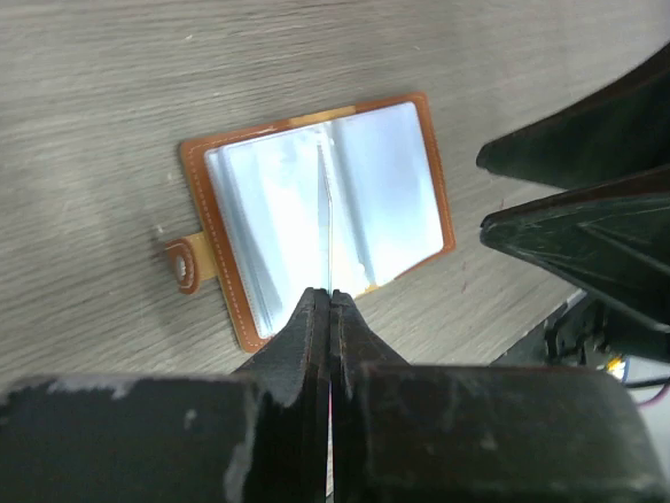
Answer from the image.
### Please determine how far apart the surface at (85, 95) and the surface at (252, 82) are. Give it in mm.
Estimated: 74 mm.

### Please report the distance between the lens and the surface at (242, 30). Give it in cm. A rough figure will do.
Somewhere near 21 cm.

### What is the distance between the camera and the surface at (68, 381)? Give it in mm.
The depth is 34 mm.

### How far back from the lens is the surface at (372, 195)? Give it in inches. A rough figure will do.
It's 10 in away.

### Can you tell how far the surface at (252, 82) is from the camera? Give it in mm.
It's 215 mm away.

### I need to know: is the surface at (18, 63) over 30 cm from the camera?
No.

